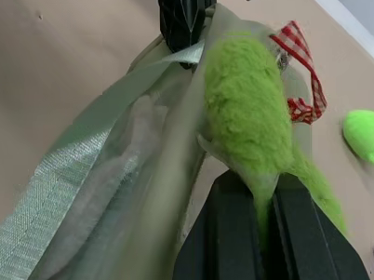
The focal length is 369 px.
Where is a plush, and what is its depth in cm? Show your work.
Pixel: (240, 112)
Opposite edges: (224, 161), (292, 131)
Span in pixels = sqrt((292 - 224)^2 + (161 - 131)^2) = 74 px
Physical span: about 1.8 cm
Distance from the camera = focal length * physical span / span in pixels = 369 * 1.8 / 74 = 9.0 cm
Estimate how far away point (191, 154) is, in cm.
10.3
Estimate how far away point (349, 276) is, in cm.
6.3
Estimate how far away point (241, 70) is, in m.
0.091
